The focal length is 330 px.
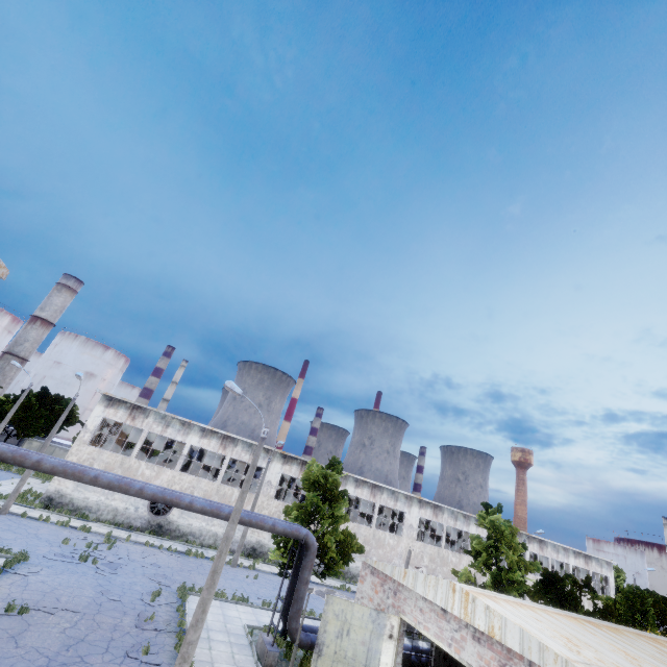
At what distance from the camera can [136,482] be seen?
14.9 m

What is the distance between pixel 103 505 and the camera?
95.2 feet

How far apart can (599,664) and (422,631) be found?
17.2 feet

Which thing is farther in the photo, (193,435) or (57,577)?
(193,435)

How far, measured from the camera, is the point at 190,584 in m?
21.2

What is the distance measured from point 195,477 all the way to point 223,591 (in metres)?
12.7

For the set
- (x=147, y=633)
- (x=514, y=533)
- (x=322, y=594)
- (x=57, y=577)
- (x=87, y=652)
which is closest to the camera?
(x=87, y=652)

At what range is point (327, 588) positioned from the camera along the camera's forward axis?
30016 millimetres

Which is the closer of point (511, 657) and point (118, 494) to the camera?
point (511, 657)

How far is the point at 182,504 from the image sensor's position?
49.5ft

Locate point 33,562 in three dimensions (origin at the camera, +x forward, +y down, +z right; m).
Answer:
(17.59, 12.07, -15.81)

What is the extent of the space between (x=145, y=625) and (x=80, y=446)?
20725mm

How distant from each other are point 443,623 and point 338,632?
3856 mm

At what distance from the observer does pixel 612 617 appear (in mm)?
23125

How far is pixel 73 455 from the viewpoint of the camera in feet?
96.0

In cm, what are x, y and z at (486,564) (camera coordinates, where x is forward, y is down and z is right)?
(2317, 1604, 1061)

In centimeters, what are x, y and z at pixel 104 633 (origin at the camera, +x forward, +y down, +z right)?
(1336, 1200, -916)

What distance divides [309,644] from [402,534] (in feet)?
87.3

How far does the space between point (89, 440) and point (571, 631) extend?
3538cm

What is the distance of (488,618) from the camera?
9.16m

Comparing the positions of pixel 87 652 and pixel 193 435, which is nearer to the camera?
pixel 87 652

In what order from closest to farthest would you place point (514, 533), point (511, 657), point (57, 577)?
point (511, 657) < point (57, 577) < point (514, 533)

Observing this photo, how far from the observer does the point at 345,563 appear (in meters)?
18.1
